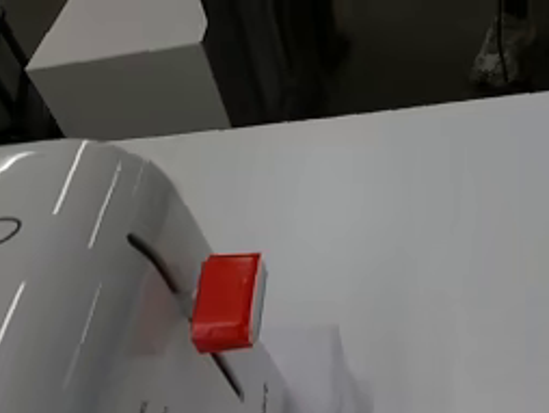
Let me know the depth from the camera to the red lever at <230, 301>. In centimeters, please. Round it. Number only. 22
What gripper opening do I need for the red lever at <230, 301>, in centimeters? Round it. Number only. 2
